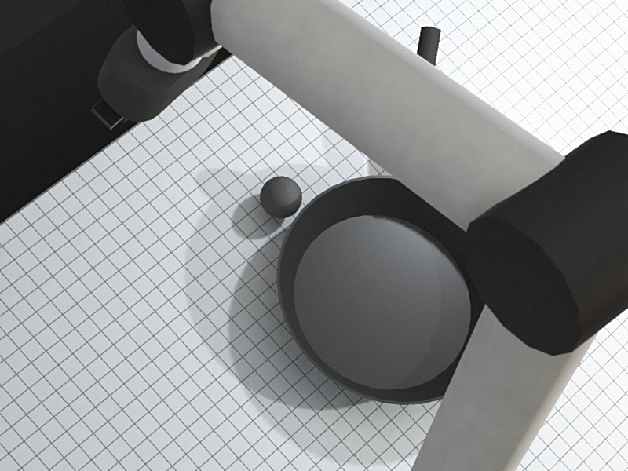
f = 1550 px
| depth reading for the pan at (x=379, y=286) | 1.56 meters |
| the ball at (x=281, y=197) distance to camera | 1.53 meters |
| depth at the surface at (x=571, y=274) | 0.80 meters |
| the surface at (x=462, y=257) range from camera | 1.59 meters |
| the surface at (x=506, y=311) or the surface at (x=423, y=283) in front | the surface at (x=506, y=311) |
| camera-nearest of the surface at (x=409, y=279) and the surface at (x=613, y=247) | the surface at (x=613, y=247) |
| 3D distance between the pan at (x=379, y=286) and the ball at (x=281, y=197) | 0.14 meters |
